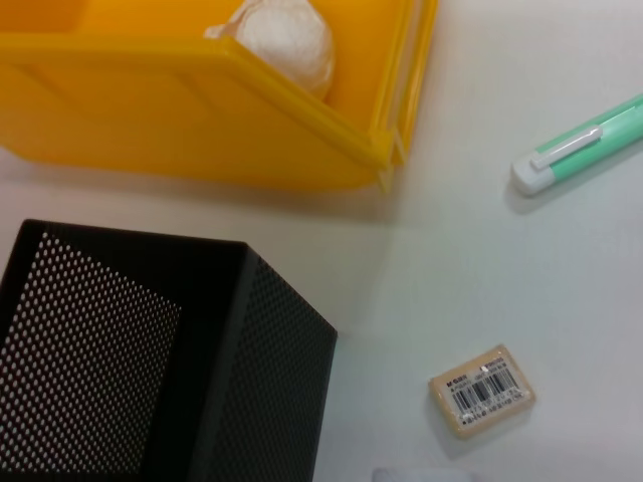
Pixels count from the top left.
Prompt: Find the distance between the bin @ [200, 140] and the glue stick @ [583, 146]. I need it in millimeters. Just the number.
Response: 154

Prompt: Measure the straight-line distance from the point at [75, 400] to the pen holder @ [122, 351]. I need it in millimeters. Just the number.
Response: 27

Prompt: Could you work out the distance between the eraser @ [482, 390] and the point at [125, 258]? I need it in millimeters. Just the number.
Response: 135

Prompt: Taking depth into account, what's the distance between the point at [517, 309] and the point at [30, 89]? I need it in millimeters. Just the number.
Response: 206

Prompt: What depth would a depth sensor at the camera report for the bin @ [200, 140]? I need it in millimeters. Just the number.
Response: 247

